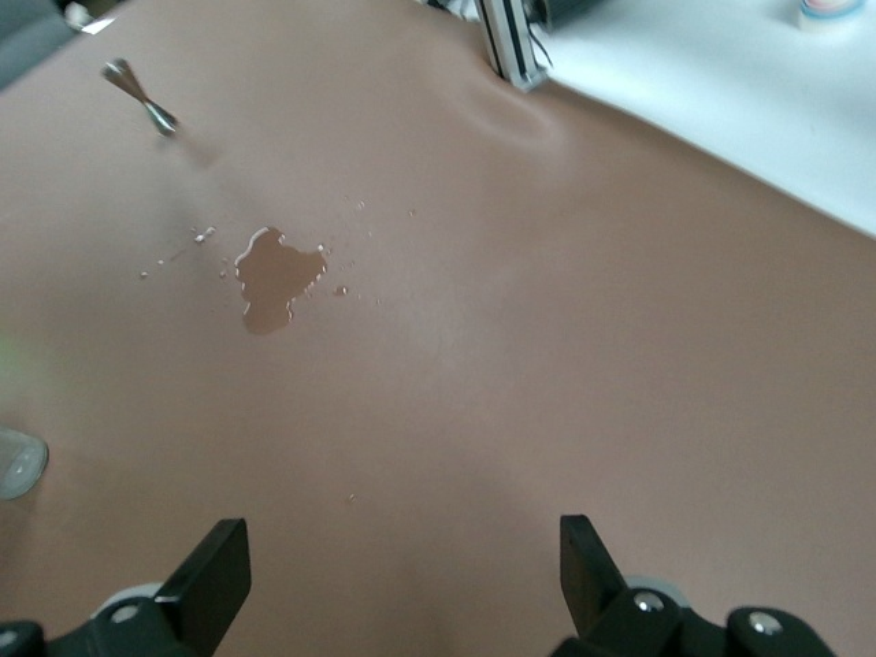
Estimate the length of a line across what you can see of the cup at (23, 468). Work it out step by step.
True span: about 6.9 cm
Endpoints: (23, 434), (23, 493)
Apparent span = 493 - 434 = 59 px
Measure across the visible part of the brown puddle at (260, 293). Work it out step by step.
True span: about 10.6 cm
Endpoints: (243, 319), (292, 248)
Apparent span = sqrt((292 - 243)^2 + (319 - 248)^2) = 86 px
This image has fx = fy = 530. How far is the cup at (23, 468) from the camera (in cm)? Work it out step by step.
Depth = focal length * true span / apparent span = 530 * 6.9 / 59 = 62.0 cm
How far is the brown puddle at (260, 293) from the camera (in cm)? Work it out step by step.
Depth = focal length * true span / apparent span = 530 * 10.6 / 86 = 65.3 cm
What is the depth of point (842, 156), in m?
0.480
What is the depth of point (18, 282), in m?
0.844
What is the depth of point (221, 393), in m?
0.581
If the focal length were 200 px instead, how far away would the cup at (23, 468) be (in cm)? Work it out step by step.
Depth = focal length * true span / apparent span = 200 * 6.9 / 59 = 23.4 cm
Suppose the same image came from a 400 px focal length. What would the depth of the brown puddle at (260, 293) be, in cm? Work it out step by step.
Depth = focal length * true span / apparent span = 400 * 10.6 / 86 = 49.3 cm
